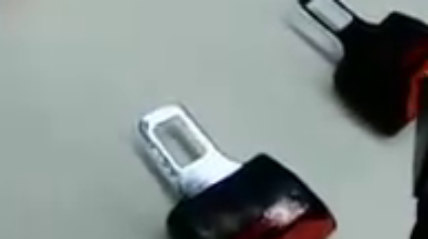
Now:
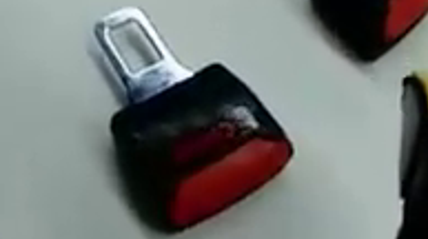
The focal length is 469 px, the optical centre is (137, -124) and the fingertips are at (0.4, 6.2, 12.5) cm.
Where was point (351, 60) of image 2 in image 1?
[376, 138]
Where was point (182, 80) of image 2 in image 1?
[232, 172]
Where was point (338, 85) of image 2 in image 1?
[366, 161]
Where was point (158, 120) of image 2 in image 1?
[218, 214]
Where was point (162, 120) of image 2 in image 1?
[222, 214]
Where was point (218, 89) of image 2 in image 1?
[267, 178]
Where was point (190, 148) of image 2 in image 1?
[251, 235]
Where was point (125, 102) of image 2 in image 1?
[178, 198]
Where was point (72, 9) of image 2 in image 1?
[110, 107]
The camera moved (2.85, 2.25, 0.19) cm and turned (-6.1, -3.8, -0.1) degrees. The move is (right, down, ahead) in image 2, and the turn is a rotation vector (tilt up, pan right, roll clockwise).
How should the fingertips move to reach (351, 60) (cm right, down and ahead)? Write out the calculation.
In image 1: (376, 138)
Lens distortion: too large to triangulate
Depth by eye ≈ 16.5 cm
Right of the camera ≈ 8.6 cm
Down from the camera ≈ 7.5 cm
From the fingertips = (right, down, depth) − fingertips = (8.6, 7.5, 16.5) − (0.4, 6.2, 12.5) = (8.2, 1.3, 4.0) cm
Between the fingers? no
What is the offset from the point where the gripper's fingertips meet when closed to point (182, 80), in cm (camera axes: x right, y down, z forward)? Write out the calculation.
In image 1: (232, 172)
Lens distortion: too large to triangulate
Depth by eye ≈ 14.5 cm
Right of the camera ≈ 1.5 cm
Down from the camera ≈ 6.8 cm
From the fingertips = (right, down, depth) − fingertips = (1.5, 6.8, 14.5) − (0.4, 6.2, 12.5) = (1.1, 0.6, 2.0) cm
Between the fingers? no
